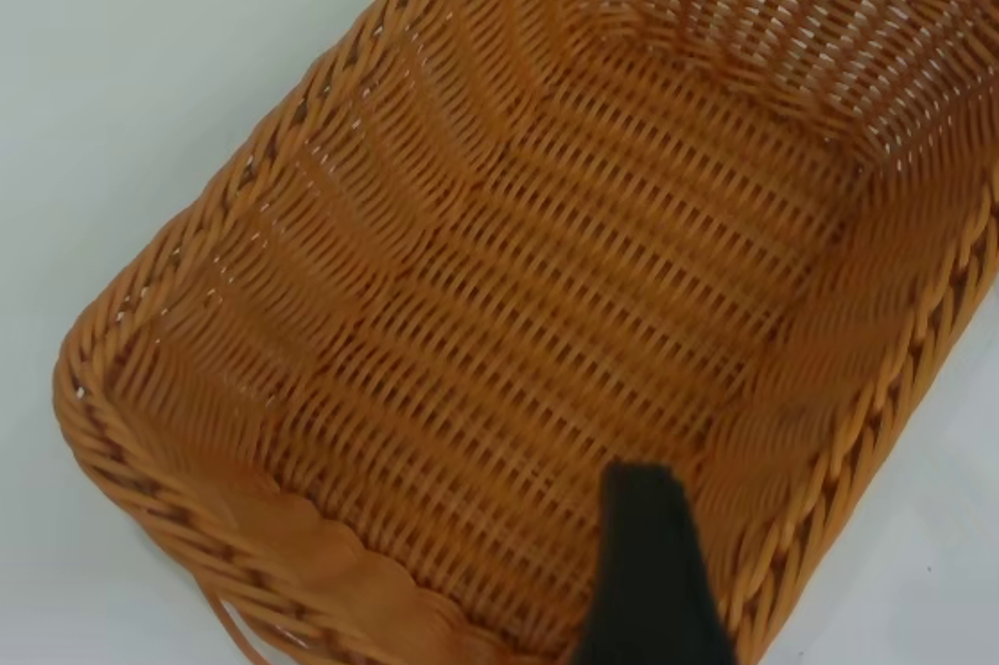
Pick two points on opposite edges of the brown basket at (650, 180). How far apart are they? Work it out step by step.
Physical size ≈ 24.3 cm
Edge pixels: (291, 95), (881, 460)
Apparent size = √((881 - 291)² + (460 - 95)²) = 694 px
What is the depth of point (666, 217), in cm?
46.2
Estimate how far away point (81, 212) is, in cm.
49.4
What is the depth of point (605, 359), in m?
0.438
